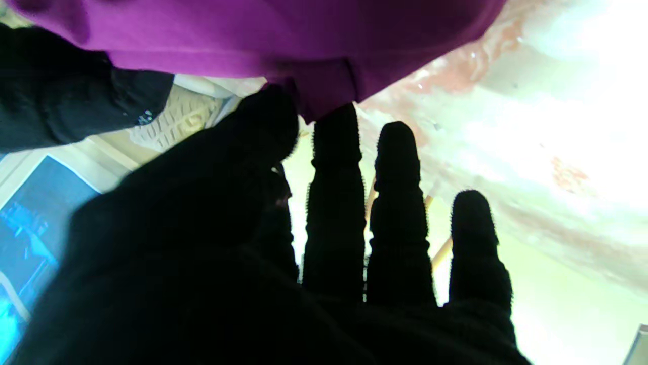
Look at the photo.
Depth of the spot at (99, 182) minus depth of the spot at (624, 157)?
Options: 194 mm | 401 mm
401 mm
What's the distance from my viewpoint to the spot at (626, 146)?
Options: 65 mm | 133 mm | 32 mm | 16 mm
133 mm
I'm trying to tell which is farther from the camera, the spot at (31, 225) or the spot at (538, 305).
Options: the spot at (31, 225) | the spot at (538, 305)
the spot at (31, 225)
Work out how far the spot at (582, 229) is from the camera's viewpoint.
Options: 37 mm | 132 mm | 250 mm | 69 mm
250 mm
